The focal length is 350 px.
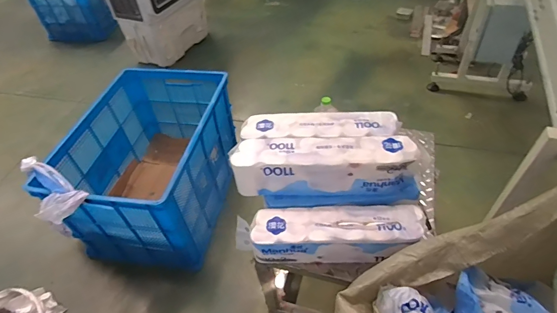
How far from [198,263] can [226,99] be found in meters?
0.765

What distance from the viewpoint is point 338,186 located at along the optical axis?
0.964 meters

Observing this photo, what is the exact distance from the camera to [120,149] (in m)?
1.779

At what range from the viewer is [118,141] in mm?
1755

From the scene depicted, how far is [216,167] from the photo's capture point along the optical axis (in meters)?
1.637

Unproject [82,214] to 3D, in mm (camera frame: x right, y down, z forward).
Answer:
(-747, 222, 1336)

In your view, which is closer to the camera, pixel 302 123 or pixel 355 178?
pixel 355 178

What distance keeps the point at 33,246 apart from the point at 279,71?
74.14 inches

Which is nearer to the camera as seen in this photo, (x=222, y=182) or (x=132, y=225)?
(x=132, y=225)

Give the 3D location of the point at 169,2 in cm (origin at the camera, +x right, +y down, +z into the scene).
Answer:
(-75.6, -106.2, 241.8)

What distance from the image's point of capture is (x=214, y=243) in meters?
1.564

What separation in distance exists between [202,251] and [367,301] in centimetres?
90.4

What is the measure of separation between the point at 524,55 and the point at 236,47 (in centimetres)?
189.3

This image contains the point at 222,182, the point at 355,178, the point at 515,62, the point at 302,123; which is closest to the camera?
the point at 355,178

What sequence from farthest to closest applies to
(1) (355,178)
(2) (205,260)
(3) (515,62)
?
(3) (515,62), (2) (205,260), (1) (355,178)

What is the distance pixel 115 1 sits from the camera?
2.356 m

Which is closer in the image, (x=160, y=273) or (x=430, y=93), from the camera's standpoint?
(x=160, y=273)

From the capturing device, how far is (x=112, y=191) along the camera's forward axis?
171.4cm

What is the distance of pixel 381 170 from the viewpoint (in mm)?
915

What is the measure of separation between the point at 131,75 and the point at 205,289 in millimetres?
1071

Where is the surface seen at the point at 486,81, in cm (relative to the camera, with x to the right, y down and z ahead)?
(122.3, -44.2, 206.2)

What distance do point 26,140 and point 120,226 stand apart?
146.4 centimetres

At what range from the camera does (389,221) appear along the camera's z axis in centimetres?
92.5
